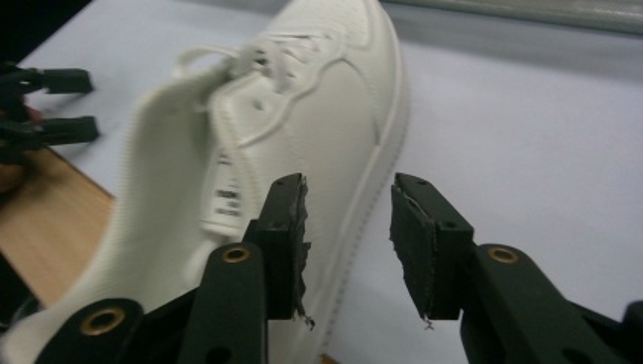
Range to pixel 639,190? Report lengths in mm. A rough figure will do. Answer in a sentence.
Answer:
That's 161 millimeters.
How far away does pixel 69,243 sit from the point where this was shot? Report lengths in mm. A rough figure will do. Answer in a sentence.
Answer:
Pixel 69,243 sits about 275 millimeters away.
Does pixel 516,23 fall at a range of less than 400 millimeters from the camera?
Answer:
yep
